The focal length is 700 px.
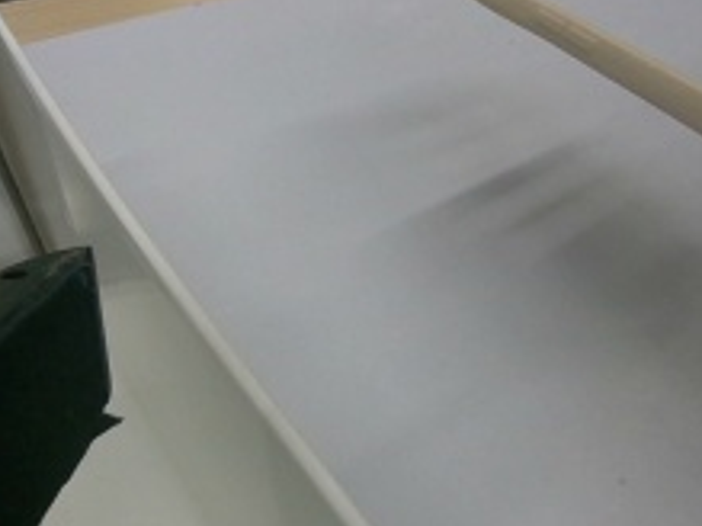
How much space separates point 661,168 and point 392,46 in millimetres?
171

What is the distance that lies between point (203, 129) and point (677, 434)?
0.800 ft

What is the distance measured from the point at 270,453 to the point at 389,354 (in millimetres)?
131

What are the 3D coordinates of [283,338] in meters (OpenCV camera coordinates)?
(-0.024, 0.027, 0.255)

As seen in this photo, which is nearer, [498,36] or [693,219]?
[693,219]

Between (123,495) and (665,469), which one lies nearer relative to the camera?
(123,495)

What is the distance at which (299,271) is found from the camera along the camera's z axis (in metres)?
0.279

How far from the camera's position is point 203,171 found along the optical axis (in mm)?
315

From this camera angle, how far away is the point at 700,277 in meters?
0.301

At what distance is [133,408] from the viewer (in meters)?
0.226

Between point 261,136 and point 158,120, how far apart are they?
5.1 cm

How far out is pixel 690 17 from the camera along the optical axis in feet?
1.598

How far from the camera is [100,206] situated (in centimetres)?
16.5

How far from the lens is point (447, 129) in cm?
35.9

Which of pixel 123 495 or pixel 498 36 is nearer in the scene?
pixel 123 495

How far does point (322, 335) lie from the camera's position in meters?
0.258

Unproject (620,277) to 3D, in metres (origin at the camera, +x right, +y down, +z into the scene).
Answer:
(0.115, 0.006, 0.296)

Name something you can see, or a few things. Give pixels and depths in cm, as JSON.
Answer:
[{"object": "thin cream bar", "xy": [668, 94], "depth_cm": 20.9}]
